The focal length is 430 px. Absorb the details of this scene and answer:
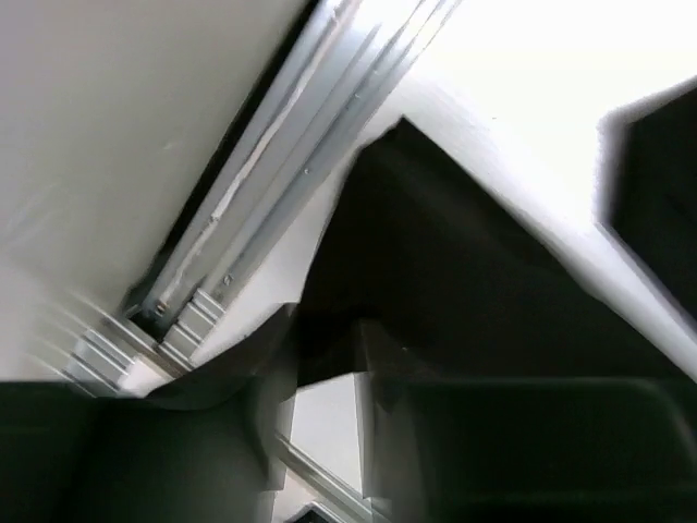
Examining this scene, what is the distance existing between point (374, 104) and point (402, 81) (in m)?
0.02

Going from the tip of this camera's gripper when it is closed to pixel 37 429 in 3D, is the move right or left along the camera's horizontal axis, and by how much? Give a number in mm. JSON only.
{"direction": "left", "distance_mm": 18}

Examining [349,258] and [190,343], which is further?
[190,343]

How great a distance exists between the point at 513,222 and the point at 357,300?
8.9cm

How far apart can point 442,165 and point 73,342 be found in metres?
0.32

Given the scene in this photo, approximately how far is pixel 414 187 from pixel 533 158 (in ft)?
0.19

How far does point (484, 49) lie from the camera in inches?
7.37

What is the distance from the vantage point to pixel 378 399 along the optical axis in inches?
2.75

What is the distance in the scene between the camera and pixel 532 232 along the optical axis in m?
0.21

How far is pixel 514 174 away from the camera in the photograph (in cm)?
20.6

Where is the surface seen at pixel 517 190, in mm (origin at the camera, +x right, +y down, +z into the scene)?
(87, -37, 209)

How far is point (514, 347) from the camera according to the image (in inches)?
8.84

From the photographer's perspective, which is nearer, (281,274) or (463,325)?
(463,325)

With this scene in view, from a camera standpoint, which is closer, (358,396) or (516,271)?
(516,271)

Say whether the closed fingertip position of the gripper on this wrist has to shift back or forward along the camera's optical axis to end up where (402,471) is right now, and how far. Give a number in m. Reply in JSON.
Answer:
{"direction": "back", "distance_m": 0.094}

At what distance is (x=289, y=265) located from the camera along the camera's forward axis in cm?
26.8

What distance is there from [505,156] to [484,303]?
0.07 meters

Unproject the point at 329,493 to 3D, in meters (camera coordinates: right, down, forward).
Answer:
(-0.009, 0.191, 0.357)

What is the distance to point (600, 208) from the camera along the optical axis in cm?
20.1

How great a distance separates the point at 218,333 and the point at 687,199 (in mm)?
283

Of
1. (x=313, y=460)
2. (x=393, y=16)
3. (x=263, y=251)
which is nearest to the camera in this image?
(x=393, y=16)

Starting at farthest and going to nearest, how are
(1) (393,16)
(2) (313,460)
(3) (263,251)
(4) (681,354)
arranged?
(2) (313,460), (3) (263,251), (4) (681,354), (1) (393,16)

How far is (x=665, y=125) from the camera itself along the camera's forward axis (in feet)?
0.58

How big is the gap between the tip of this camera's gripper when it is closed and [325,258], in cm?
9.0

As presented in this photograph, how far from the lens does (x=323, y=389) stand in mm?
304

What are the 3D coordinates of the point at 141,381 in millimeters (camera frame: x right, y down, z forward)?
(-163, 95, 347)

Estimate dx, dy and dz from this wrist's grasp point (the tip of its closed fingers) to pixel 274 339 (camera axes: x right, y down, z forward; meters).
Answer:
(-0.011, 0.002, -0.042)
